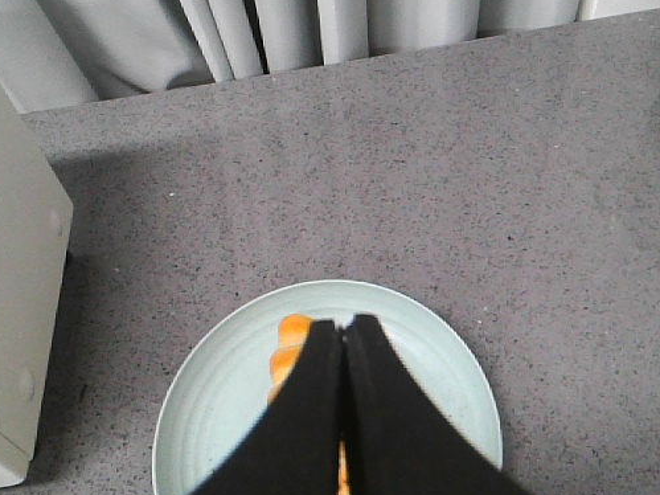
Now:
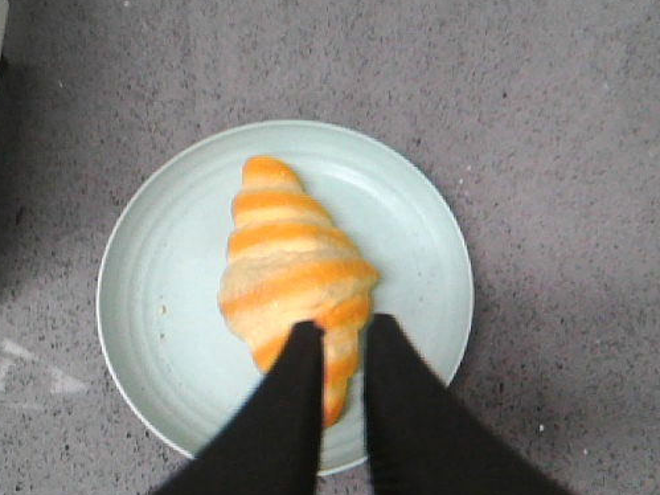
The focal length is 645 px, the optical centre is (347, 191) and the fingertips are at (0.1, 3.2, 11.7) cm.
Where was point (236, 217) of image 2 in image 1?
[274, 375]
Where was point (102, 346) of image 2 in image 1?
out of view
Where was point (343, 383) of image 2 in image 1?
out of view
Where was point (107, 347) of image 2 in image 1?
out of view
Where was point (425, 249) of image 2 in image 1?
[452, 391]
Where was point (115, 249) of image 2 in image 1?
[167, 416]
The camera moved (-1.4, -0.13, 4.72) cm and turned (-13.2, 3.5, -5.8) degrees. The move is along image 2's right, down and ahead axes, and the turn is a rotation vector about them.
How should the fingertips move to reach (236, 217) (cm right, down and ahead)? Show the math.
Same point in image 1: (274, 375)
Lens distortion: small
Without the rotation = (274, 375) rotated by (13.2, -3.5, 5.8) degrees = (227, 213)
Disparity in x = 227 − 236 = -9 px, too small to triangulate
Depth ≈ 35.8 cm
Right of the camera = (x − centre x) × depth / focal length = (236 − 347) × 35.8 / 645 = -6.2 cm
Down from the camera = (y − centre y) × depth / focal length = (217 − 191) × 35.8 / 645 = 1.4 cm
From the fingertips = (right, down, depth) − fingertips = (-6.2, 1.4, 35.8) − (0.1, 3.2, 11.7) = (-6.3, -1.8, 24.1) cm
Between the fingers? no
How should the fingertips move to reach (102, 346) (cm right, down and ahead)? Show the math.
Same point in image 1: out of view, so can't triangulate
Depth ≈ 32.8 cm
Right of the camera = (x − centre x) × depth / focal length = (102 − 347) × 32.8 / 645 = -12.5 cm
Down from the camera = (y − centre y) × depth / focal length = (346 − 191) × 32.8 / 645 = 7.9 cm
From the fingertips = (right, down, depth) − fingertips = (-12.5, 7.9, 32.8) − (0.1, 3.2, 11.7) = (-12.6, 4.7, 21.1) cm
Between the fingers? no
